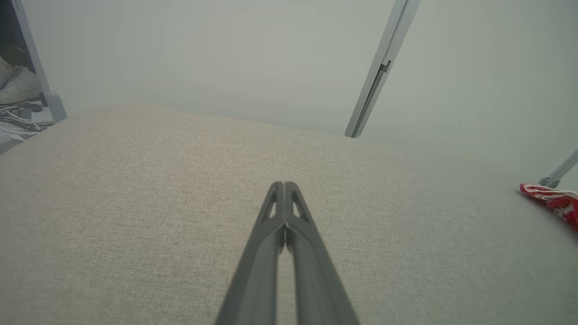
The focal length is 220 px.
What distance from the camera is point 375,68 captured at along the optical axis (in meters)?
0.676

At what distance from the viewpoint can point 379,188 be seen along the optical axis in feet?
1.057

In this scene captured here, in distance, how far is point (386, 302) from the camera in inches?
7.64

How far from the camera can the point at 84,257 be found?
0.557 ft

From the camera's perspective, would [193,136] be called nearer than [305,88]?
Yes

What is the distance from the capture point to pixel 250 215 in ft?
0.781

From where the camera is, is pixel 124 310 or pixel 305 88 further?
pixel 305 88

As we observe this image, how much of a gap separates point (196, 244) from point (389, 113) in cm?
77.1

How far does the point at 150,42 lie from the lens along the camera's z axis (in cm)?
59.0

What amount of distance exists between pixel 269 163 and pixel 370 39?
0.553 meters

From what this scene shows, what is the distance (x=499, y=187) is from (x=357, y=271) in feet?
1.378

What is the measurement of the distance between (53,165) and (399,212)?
1.416ft

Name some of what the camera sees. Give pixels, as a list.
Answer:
- garment (551, 200)

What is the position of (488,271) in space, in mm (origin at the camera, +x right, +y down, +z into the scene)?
(231, 116, 244)

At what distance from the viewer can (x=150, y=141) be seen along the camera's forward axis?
0.319 m

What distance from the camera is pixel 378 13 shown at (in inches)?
23.25

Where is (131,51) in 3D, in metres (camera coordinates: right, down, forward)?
(-0.448, -0.345, 0.598)

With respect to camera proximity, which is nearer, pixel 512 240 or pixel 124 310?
pixel 124 310
